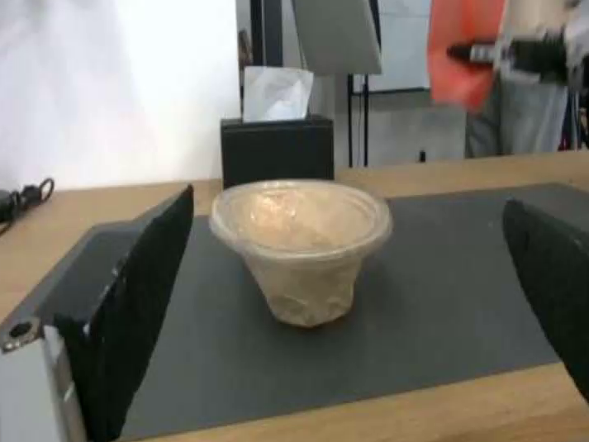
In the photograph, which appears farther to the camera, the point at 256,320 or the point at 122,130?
the point at 122,130

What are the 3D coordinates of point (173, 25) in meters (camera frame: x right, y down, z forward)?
(-0.237, -0.290, 0.801)

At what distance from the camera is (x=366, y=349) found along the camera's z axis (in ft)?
1.061

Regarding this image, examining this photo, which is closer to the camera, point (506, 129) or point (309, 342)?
point (309, 342)

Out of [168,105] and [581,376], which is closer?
[581,376]

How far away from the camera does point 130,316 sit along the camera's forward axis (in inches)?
3.64

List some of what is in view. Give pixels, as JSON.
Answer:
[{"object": "bowl", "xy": [302, 245]}]

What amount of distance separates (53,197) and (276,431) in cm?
72.7

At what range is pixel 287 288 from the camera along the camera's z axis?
0.298 metres

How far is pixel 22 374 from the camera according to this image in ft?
0.228

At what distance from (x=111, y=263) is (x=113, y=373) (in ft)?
0.059

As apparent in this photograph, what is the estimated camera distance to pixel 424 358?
0.308 m

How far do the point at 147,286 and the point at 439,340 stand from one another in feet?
0.919

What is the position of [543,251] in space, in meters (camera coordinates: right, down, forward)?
(0.064, 0.006, 0.100)

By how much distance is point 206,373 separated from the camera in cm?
31.6

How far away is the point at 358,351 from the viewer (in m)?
0.322

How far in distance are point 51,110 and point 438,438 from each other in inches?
33.71

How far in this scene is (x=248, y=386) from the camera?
0.980ft
